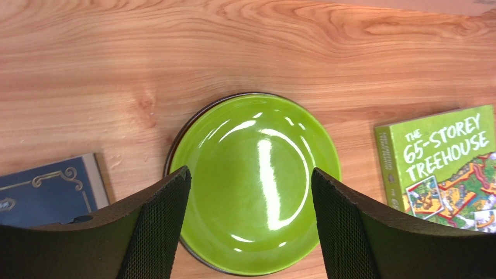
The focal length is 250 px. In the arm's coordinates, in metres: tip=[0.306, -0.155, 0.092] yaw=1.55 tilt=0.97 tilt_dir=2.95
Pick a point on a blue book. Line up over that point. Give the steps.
Blue book: pixel (47, 192)
Where the gripper would land: (231, 169)
Offset right in the picture ≈ -0.133 m
Offset up in the picture ≈ -0.016 m
Picture right, in the arm's axes = (cos(yaw), sin(yaw)) = (cos(1.55), sin(1.55)) = (0.021, 1.000)
Picture up, in the arm's axes = (-sin(yaw), cos(yaw)) = (-1.000, 0.021)
Move = offset right * picture right + offset up * picture up = -0.133 * (0.021, 1.000) + (-0.016) * (-1.000, 0.021) = (0.013, -0.133) m
New position = tip + move = (0.306, -0.155) + (0.013, -0.133) = (0.319, -0.288) m
Distance to move = sqrt(0.013^2 + (-0.133)^2) = 0.134 m
Lined up already (within 0.02 m)? 0.134 >= 0.02, so no
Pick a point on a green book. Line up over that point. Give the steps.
Green book: pixel (442, 162)
Where the gripper would land: (231, 169)
Offset right in the picture ≈ 0.222 m
Offset up in the picture ≈ 0.006 m
Picture right, in the arm's axes = (cos(yaw), sin(yaw)) = (cos(1.55), sin(1.55)) = (0.021, 1.000)
Picture up, in the arm's axes = (-sin(yaw), cos(yaw)) = (-1.000, 0.021)
Move = offset right * picture right + offset up * picture up = 0.222 * (0.021, 1.000) + 0.006 * (-1.000, 0.021) = (-0.001, 0.222) m
New position = tip + move = (0.306, -0.155) + (-0.001, 0.222) = (0.305, 0.067) m
Distance to move = sqrt((-0.001)^2 + 0.222^2) = 0.222 m
Lined up already (within 0.02 m)? 0.222 >= 0.02, so no
